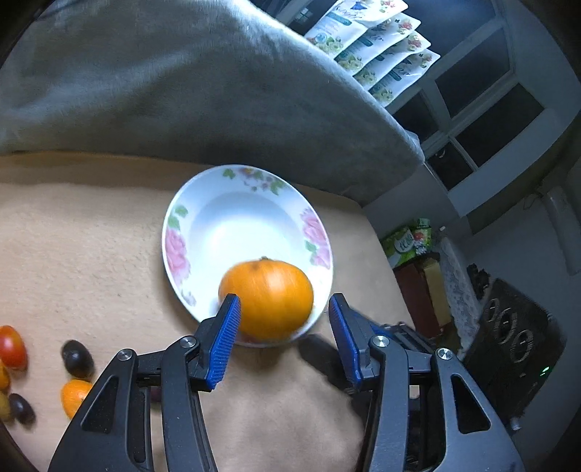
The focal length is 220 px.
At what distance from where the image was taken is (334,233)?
347mm

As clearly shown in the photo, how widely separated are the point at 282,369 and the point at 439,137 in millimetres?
2042

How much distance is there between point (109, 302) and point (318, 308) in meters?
0.19

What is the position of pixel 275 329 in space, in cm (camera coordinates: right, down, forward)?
(-0.7, 5.9, 14.1)

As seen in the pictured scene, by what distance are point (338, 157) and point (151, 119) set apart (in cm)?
25.0

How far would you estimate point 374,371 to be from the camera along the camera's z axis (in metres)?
0.06

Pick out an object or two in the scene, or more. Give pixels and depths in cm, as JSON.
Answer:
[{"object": "floral plate", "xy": [173, 247], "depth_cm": 15.7}, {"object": "orange", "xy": [265, 287], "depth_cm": 14.3}]

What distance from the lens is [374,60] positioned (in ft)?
1.05

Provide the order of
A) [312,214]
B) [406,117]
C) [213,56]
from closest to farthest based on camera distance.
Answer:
[213,56]
[312,214]
[406,117]

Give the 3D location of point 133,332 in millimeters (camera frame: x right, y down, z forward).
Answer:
(-115, 69, 129)

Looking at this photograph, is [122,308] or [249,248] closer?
[122,308]

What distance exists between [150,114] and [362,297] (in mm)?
348

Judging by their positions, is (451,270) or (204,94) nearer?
(204,94)

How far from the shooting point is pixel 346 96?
208mm

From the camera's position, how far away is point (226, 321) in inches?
3.76

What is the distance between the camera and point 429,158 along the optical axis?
1587 mm

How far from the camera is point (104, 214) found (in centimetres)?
15.0

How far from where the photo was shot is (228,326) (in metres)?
0.10
